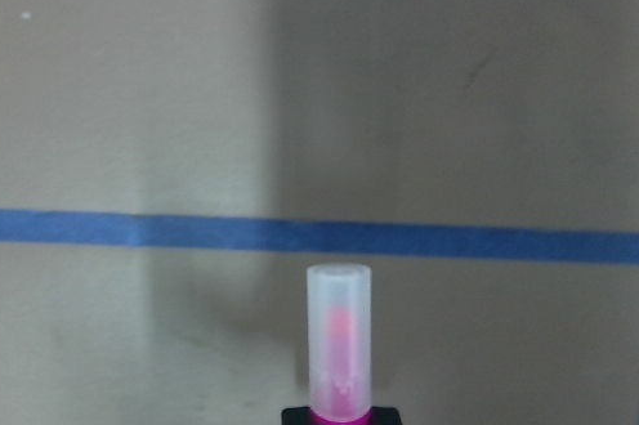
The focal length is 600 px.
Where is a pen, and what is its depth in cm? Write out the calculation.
Pixel: (336, 286)
Opposite edges: (311, 401), (370, 401)
Span in the image = 370 − 311 = 59 px
Real span ≈ 1.5 cm
Distance = focal length × real span ÷ span in the image = 600 × 1.5 ÷ 59 = 15.3 cm
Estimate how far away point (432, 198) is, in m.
0.191
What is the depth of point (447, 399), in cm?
20.1
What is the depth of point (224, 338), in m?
0.198
